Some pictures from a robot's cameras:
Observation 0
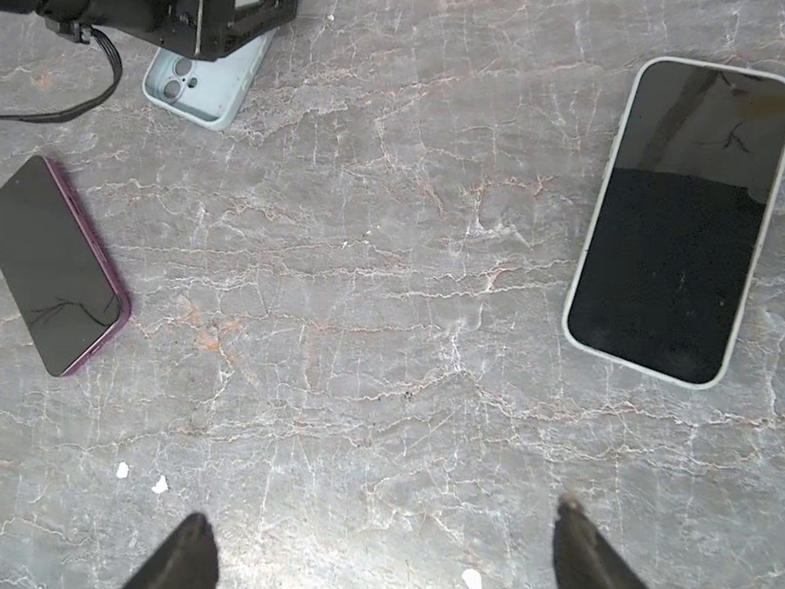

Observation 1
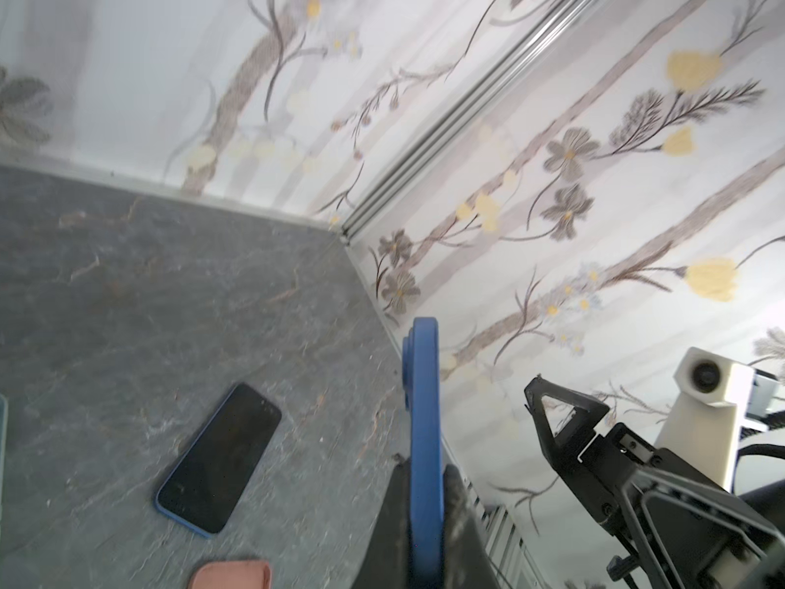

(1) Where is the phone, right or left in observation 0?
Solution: right
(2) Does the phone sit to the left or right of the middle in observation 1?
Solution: left
